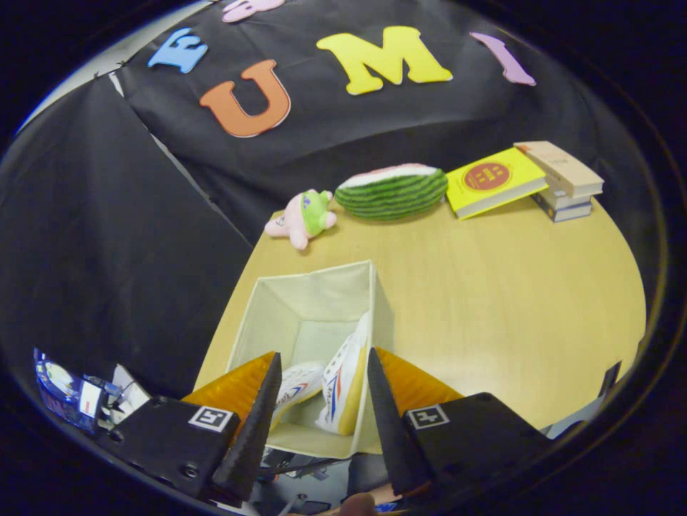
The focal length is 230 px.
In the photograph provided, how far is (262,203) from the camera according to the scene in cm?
57.7

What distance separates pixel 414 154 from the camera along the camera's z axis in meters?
0.440

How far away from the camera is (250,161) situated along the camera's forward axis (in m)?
0.477

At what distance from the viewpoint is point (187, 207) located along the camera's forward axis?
558mm

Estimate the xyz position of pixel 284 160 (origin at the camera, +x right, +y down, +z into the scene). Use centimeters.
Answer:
(-12.7, -25.1, 47.4)

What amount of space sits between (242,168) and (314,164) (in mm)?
177

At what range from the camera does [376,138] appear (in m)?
0.427

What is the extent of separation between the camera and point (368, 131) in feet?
1.370

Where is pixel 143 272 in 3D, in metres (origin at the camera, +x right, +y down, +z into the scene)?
(-0.494, 0.036, 0.427)

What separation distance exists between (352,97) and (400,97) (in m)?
0.095

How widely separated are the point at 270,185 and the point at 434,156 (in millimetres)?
384

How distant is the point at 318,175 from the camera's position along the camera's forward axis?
509 millimetres

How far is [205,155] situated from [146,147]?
0.749 ft

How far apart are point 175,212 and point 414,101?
2.203ft

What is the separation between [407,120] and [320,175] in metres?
0.245

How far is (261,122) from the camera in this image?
42.4 centimetres

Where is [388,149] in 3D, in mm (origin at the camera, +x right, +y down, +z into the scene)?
(99, -262, 442)

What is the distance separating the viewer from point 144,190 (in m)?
0.449
